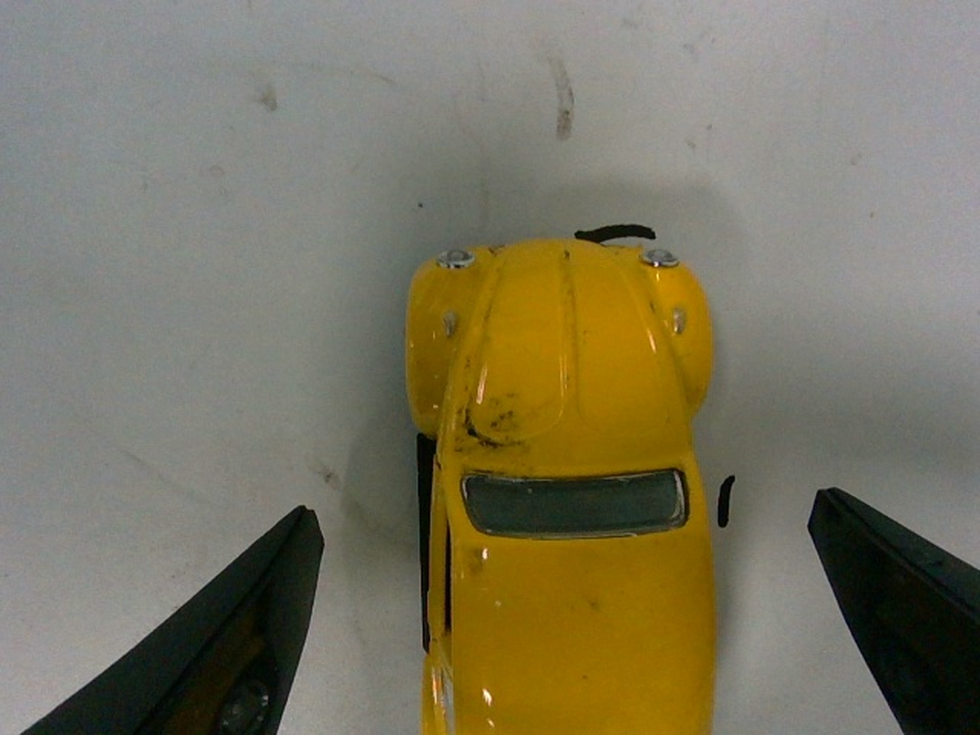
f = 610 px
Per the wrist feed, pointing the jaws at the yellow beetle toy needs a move up.
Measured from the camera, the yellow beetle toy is 8.4 cm away.
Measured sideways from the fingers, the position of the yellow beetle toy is 0.2 cm to the right.
